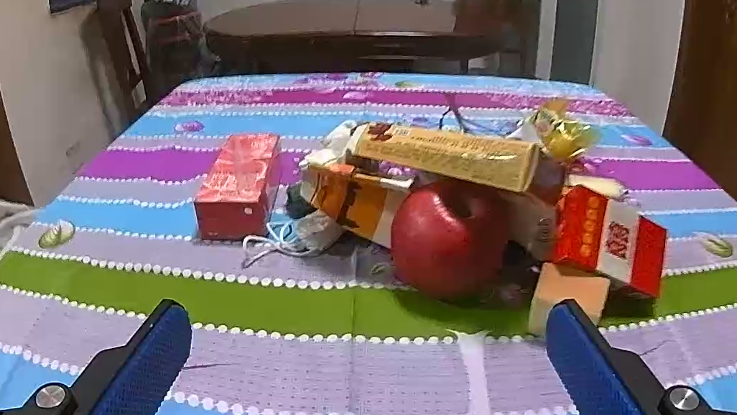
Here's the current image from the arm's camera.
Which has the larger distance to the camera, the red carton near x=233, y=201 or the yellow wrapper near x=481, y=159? In terms of distance to the camera, between the red carton near x=233, y=201 and the yellow wrapper near x=481, y=159 the larger belongs to the red carton.
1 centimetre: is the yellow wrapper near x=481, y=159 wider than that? Yes.
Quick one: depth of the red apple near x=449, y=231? In camera coordinates, the red apple near x=449, y=231 has a depth of 265 millimetres.
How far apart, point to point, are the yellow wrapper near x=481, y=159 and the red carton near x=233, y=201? Taking depth into account, the yellow wrapper near x=481, y=159 and the red carton near x=233, y=201 are 187 millimetres apart.
